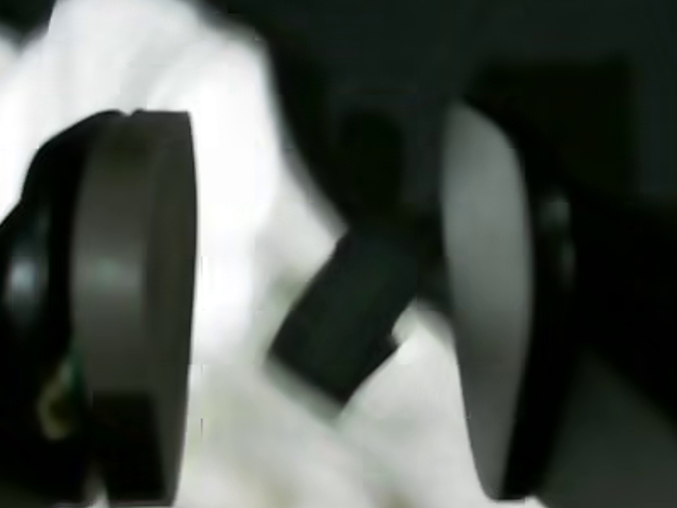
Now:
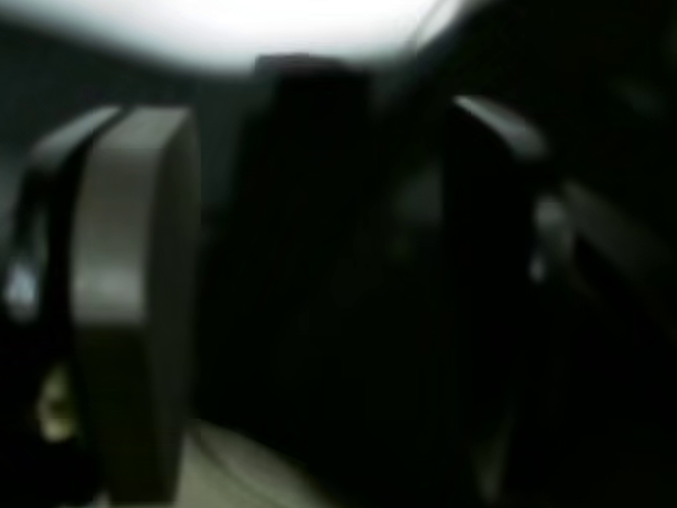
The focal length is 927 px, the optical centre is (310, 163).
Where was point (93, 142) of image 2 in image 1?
on the gripper
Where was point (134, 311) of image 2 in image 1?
on the gripper
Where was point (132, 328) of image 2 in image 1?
on the gripper
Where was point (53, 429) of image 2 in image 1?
on the gripper
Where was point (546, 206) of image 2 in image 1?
on the gripper
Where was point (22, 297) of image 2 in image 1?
on the gripper
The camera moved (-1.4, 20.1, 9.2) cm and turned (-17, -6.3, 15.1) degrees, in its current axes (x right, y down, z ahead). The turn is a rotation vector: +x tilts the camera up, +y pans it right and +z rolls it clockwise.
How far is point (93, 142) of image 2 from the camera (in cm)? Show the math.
Match in image 1: it moves with the camera, so can't triangulate
Depth by eye ≈ 9.0 cm
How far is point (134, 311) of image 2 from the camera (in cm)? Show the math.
Match in image 1: it moves with the camera, so can't triangulate
Depth by eye ≈ 8.0 cm
